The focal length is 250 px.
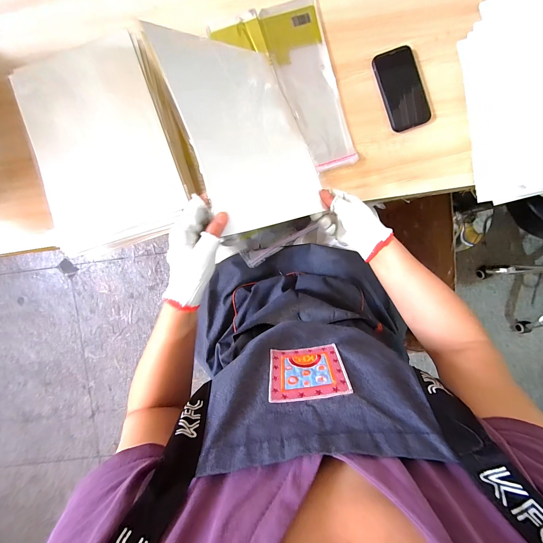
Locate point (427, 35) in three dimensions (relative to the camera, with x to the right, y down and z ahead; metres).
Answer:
(0.298, -0.452, 0.479)

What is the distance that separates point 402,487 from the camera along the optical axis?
0.158 m

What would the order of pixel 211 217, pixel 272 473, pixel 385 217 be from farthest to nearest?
1. pixel 385 217
2. pixel 211 217
3. pixel 272 473

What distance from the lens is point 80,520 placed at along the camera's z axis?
0.180 metres

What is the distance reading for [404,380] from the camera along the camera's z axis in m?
0.248

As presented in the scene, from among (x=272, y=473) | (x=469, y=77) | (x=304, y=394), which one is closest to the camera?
(x=272, y=473)

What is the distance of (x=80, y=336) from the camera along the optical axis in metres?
1.345

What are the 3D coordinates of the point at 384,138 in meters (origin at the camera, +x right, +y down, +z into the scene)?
(0.223, -0.262, 0.493)

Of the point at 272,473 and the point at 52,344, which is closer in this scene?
the point at 272,473

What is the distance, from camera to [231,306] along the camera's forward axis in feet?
1.695

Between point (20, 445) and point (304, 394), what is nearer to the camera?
point (304, 394)

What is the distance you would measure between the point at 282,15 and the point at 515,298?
1602 millimetres

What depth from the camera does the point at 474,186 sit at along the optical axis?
0.475m

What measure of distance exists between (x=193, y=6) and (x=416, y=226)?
98.0 centimetres

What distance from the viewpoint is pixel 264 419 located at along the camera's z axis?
0.224 metres

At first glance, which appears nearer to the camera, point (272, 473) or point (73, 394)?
point (272, 473)

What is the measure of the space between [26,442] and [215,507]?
188.1 centimetres

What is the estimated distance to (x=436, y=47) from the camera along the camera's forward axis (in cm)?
48.1

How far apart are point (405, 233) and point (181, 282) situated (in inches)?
42.24

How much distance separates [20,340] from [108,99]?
1593mm

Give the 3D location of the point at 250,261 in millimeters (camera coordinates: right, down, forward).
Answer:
(-47, -22, 553)

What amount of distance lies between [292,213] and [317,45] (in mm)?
344

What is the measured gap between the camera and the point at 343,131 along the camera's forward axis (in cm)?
48.4
